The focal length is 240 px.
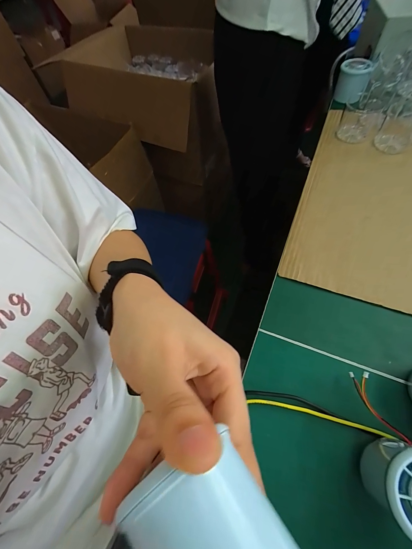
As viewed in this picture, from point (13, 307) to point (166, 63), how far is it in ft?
3.635

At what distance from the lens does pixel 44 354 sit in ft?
0.676

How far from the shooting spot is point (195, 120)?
0.744 m

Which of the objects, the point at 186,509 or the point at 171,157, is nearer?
the point at 186,509

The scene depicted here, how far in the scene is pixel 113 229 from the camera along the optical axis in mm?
299

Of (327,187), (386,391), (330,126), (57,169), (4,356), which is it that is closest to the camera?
(4,356)

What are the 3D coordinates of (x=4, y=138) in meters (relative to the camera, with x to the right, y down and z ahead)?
(-0.152, -0.103, 0.183)

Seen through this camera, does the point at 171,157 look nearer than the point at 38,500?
No

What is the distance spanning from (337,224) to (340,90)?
381 millimetres

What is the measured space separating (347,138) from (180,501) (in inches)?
22.15

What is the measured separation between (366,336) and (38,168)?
1.195 feet

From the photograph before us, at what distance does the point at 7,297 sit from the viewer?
180 mm

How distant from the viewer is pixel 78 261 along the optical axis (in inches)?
10.66

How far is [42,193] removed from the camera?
21.3cm

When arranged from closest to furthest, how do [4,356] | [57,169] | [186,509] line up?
1. [186,509]
2. [4,356]
3. [57,169]

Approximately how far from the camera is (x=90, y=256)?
279mm

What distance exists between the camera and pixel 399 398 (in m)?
0.243

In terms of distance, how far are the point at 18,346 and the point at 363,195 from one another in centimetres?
46.5

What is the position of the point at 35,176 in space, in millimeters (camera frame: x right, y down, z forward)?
(-144, -82, 206)

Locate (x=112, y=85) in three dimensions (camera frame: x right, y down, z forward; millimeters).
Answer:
(-293, -593, 764)

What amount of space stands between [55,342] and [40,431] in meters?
0.094

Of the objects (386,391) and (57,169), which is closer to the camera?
(57,169)

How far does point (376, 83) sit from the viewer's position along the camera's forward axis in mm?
464
